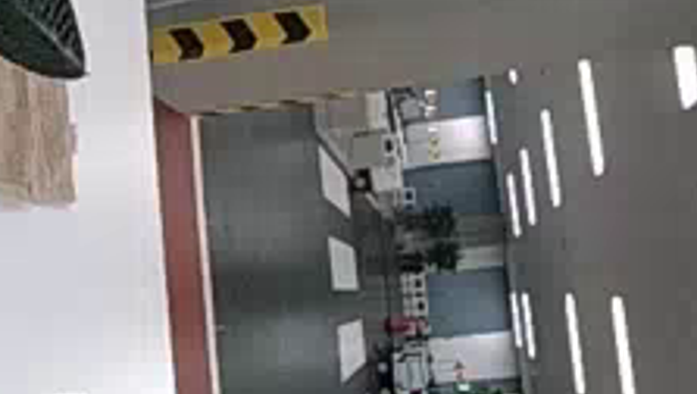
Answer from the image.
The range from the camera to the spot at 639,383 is 229.6 inches.
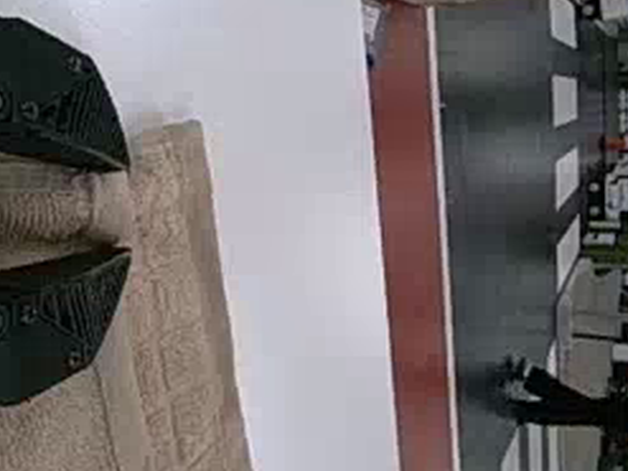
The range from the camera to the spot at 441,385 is 118.9 inches.
